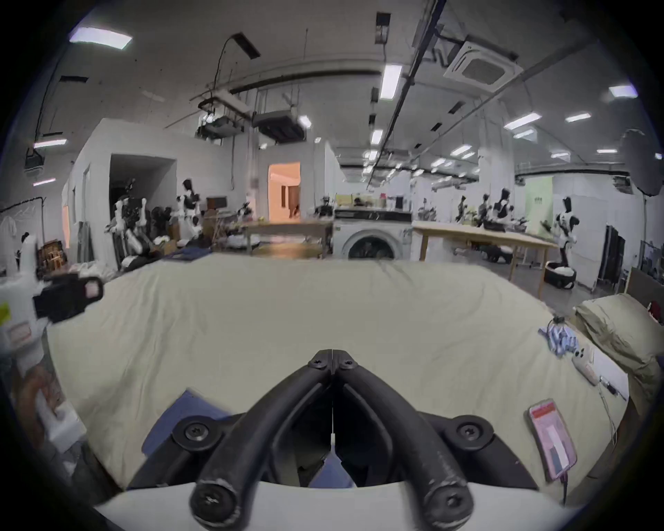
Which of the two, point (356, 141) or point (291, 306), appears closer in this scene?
point (291, 306)

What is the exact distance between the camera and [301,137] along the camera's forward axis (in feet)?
17.621

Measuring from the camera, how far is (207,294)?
57.4cm

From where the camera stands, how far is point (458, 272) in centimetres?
82.0

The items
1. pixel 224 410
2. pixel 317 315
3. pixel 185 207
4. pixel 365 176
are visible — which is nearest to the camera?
pixel 224 410

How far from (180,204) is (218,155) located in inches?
121.69

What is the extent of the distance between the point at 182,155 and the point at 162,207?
4.785 feet

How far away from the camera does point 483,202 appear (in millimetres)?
4022

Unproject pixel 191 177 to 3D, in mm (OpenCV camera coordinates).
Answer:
(-3709, -2324, 3975)

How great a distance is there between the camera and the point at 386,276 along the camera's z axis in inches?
30.28

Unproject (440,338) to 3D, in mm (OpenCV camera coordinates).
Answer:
(245, 164, 380)

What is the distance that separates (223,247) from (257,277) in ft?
12.764

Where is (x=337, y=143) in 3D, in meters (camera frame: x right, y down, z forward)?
(0.236, -5.651, 7.988)

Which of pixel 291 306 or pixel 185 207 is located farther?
pixel 185 207

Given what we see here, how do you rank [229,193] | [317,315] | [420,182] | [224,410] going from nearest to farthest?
1. [224,410]
2. [317,315]
3. [229,193]
4. [420,182]

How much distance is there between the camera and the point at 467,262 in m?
3.167

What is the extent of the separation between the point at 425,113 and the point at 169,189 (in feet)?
30.679

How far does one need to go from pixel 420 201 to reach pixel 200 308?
8.403m

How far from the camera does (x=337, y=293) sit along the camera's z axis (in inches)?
24.49

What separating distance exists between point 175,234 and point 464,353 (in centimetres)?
539.9

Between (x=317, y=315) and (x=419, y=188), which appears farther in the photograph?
(x=419, y=188)

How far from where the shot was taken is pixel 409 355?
1.121ft

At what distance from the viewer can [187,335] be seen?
36.1 centimetres
